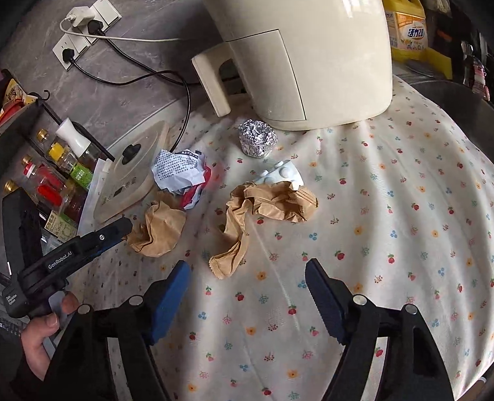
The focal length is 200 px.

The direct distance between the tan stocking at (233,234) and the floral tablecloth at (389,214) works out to 13.5 cm.
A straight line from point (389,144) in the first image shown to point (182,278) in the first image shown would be 23.7 cm long.
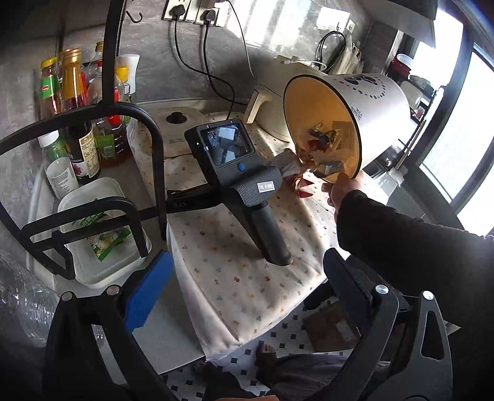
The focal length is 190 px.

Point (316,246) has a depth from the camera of 32.2 cm.
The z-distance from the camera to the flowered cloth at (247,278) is 25.4 cm.
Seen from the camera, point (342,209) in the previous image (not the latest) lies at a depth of 15.9 cm.
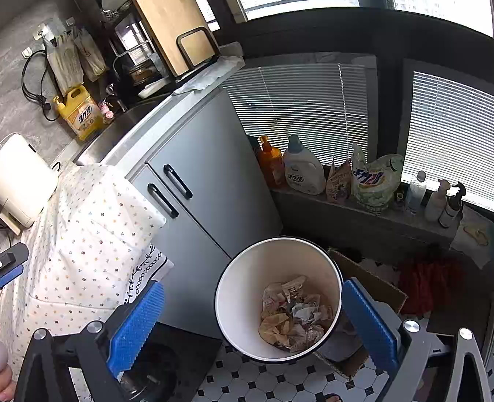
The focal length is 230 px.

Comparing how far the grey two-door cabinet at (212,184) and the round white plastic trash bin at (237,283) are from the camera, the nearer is the round white plastic trash bin.
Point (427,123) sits 47.1 cm from the camera.
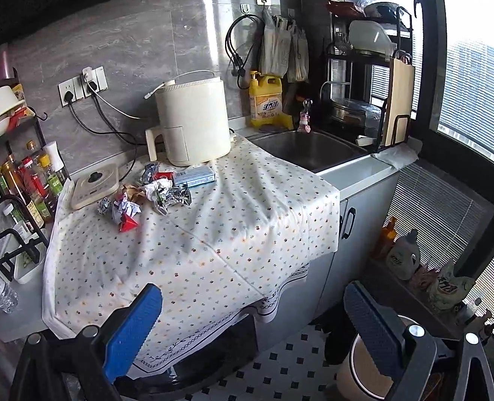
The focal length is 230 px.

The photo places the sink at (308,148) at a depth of 91.1 cm.
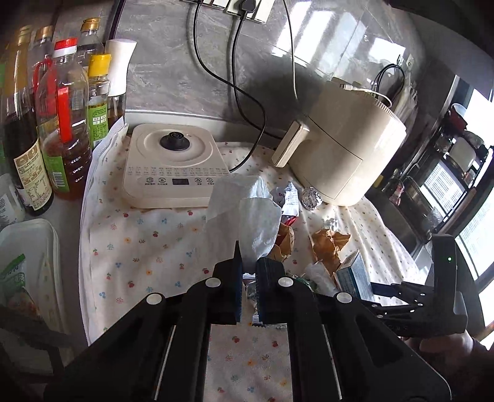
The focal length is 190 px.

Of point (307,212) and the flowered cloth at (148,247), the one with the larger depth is point (307,212).
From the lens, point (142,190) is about 22.2 cm away.
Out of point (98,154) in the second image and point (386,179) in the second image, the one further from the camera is point (386,179) in the second image.
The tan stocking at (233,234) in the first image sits 15.3 cm from the camera.
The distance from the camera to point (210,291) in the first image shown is 15.8 cm.
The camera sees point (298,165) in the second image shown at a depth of 35.8 cm.
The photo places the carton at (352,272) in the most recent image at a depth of 19.4 cm.
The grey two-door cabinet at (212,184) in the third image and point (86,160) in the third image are 48.8 cm apart.
